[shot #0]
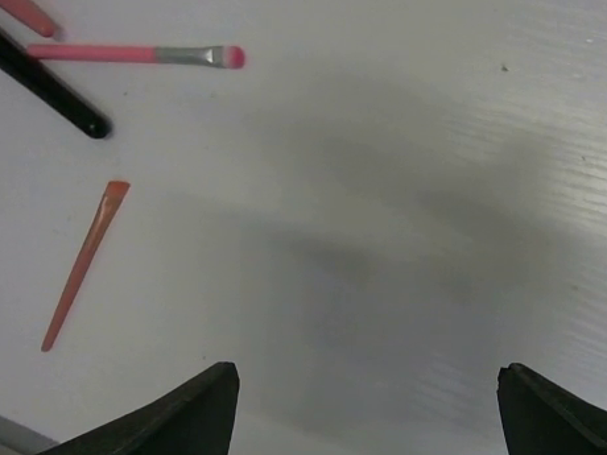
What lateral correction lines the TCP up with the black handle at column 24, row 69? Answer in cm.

left 15.0 cm

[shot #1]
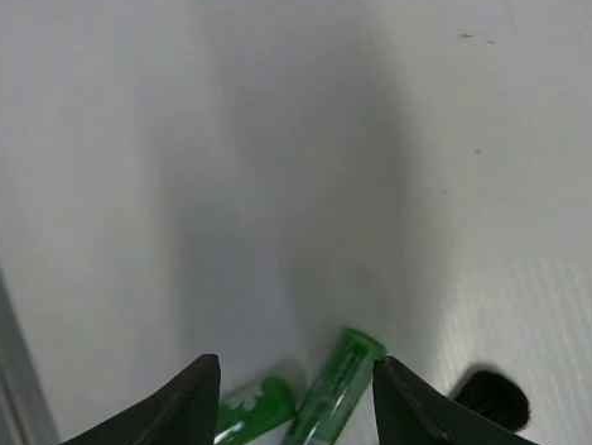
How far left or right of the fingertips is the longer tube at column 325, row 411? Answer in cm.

right 1.0 cm

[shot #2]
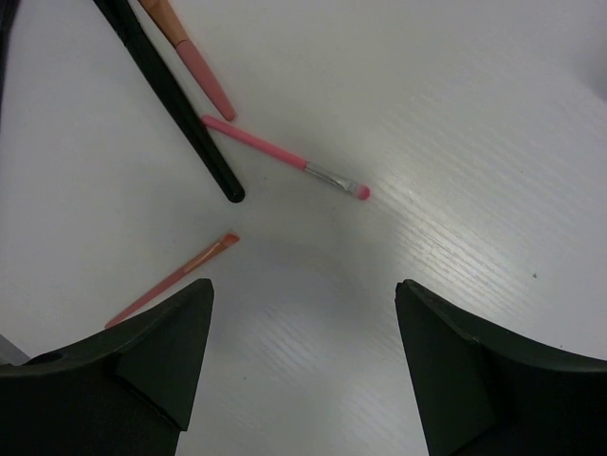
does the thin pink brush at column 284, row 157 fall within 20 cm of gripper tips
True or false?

true

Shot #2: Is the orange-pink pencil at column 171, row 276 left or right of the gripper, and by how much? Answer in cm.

left 8.2 cm

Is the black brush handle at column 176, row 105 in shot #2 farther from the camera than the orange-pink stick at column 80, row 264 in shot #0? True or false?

false

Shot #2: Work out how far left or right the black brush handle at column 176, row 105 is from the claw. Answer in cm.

left 7.1 cm

